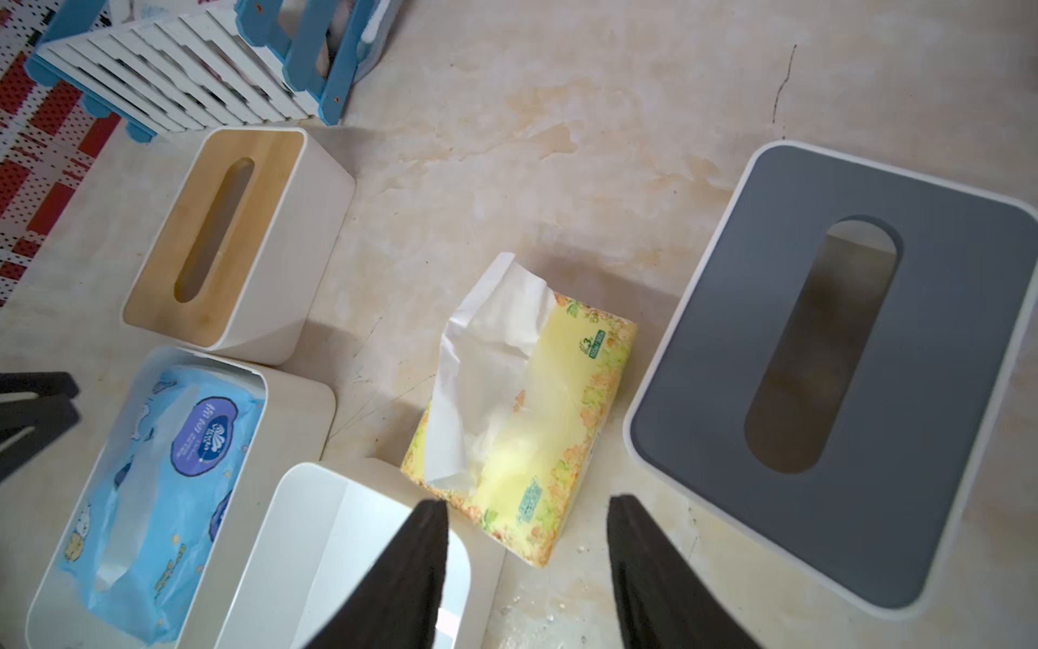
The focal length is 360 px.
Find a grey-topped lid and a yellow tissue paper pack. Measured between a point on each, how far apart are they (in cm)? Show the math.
Grey-topped lid: pixel (730, 281), depth ~ 17.7 cm
Yellow tissue paper pack: pixel (523, 405), depth ~ 18.9 cm
Offset in the image plane ~ 11.7 cm
Depth offset = 18.9 - 17.7 = 1.2 cm
Straight-line distance = sqrt(offset in the image plane**2 + depth offset**2) = sqrt(11.7**2 + 1.2**2) = 11.8 cm
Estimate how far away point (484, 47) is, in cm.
34.9
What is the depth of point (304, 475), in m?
0.213
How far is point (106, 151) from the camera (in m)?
0.467
